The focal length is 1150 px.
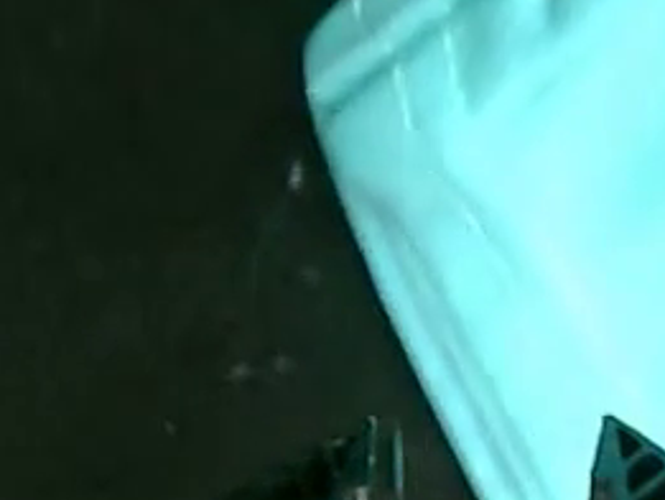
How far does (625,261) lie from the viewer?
0.145m

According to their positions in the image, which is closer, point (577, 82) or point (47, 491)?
point (577, 82)

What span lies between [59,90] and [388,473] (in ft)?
0.199

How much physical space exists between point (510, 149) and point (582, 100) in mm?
10

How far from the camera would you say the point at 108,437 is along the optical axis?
6.90 inches

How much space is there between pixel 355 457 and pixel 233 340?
0.040 meters

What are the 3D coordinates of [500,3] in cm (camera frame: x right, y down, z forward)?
(1.9, -2.7, 12.8)

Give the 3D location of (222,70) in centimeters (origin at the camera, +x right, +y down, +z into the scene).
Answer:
(-1.3, -2.1, 13.9)

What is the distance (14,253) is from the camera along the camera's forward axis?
16.0 cm

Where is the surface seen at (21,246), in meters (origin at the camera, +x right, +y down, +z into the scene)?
(-0.041, 0.000, 0.158)

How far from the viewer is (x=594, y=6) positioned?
126 mm

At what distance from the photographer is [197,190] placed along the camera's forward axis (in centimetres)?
14.9

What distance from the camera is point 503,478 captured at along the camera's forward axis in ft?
0.546

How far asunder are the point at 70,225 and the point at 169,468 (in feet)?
0.140

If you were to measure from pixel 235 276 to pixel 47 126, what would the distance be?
0.030 metres

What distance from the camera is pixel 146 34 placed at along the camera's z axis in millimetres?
139

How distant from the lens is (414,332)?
15.4 centimetres

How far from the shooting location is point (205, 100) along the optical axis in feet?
0.466

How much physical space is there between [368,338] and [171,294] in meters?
0.027
